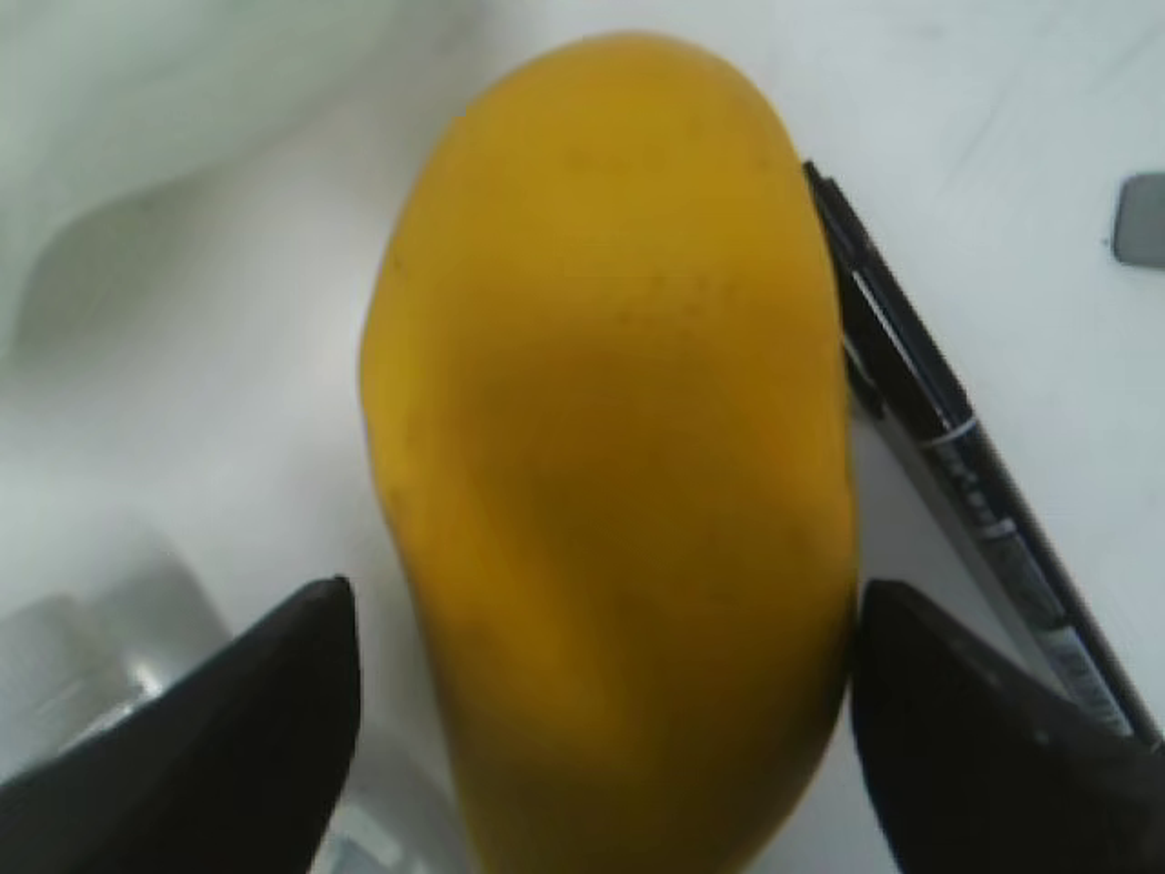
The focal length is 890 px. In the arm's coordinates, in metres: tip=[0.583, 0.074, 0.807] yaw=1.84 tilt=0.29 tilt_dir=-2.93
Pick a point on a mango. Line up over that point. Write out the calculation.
Mango: at (605, 381)
Where the gripper would land: (602, 669)
Offset right in the image ≈ 0.000 m
Offset up in the image ≈ 0.040 m
Image right, in the arm's axes = (cos(yaw), sin(yaw)) = (cos(1.84), sin(1.84)) = (-0.266, 0.964)
Image up, in the arm's axes = (-sin(yaw), cos(yaw)) = (-0.964, -0.266)
Move = offset right * image right + offset up * image up = 0.000 * (-0.266, 0.964) + 0.040 * (-0.964, -0.266) = (-0.039, -0.011) m
Target = tip + move = (0.583, 0.074) + (-0.039, -0.011) = (0.544, 0.063) m
Distance to move = sqrt((-0.039)^2 + (-0.011)^2) = 0.041 m
Lined up before moving (within 0.02 m)? 0.041 >= 0.02, so no
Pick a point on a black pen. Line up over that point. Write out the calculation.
Black pen: at (903, 381)
Where the gripper would land: (602, 669)
Offset right in the image ≈ 0.050 m
Offset up in the image ≈ 0.037 m
Image right, in the arm's axes = (cos(yaw), sin(yaw)) = (cos(1.84), sin(1.84)) = (-0.266, 0.964)
Image up, in the arm's axes = (-sin(yaw), cos(yaw)) = (-0.964, -0.266)
Move = offset right * image right + offset up * image up = 0.050 * (-0.266, 0.964) + 0.037 * (-0.964, -0.266) = (-0.049, 0.038) m
Target = tip + move = (0.583, 0.074) + (-0.049, 0.038) = (0.534, 0.112) m
Distance to move = sqrt((-0.049)^2 + 0.038^2) = 0.062 m
Lined up before moving (within 0.02 m)? 0.062 >= 0.02, so no
